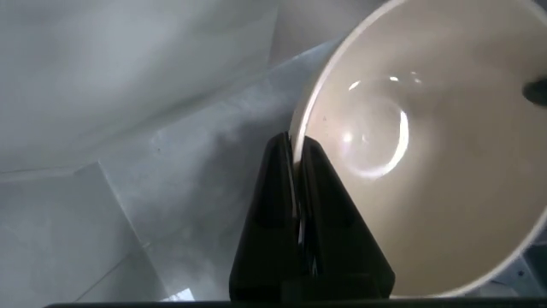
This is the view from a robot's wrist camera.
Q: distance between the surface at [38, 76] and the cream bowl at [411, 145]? 261 mm.
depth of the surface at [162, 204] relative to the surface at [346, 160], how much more 512 mm.
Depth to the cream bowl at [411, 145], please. 168 mm.
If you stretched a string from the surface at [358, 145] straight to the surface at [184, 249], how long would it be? 649 mm.
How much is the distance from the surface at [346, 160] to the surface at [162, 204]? 609 mm.
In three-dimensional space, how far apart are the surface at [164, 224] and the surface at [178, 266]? 119 mm.
